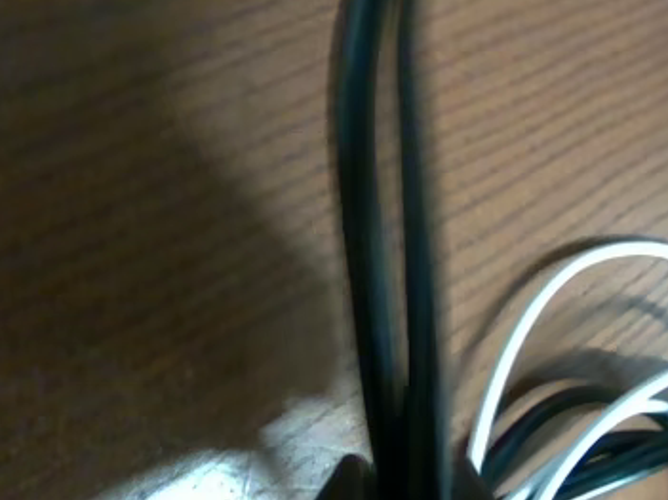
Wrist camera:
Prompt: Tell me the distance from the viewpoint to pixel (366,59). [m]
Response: Looks like 0.107 m.

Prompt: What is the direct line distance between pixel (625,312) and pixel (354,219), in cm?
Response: I'd say 8.0 cm.

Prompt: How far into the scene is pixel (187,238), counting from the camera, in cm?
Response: That's 9.8 cm.

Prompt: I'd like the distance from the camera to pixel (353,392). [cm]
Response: I'd estimate 11.4 cm.

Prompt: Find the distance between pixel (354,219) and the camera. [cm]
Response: Estimated at 11.0 cm.

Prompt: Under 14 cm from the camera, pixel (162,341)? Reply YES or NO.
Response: YES

